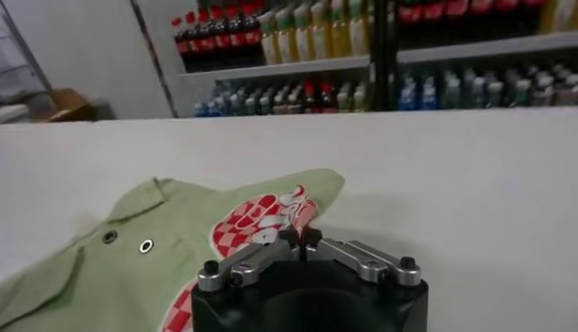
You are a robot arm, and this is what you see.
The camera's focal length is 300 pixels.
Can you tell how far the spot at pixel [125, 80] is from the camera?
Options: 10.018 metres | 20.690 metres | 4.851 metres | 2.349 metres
2.349 metres
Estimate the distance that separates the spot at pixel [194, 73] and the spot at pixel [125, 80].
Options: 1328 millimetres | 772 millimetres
1328 millimetres
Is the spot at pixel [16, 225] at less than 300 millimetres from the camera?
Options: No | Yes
No
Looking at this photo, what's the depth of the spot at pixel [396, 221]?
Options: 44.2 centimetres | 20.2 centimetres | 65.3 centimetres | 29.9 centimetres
29.9 centimetres
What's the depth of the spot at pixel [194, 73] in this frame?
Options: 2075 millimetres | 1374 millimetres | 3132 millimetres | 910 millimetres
1374 millimetres
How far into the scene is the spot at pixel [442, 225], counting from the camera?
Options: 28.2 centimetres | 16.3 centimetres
28.2 centimetres
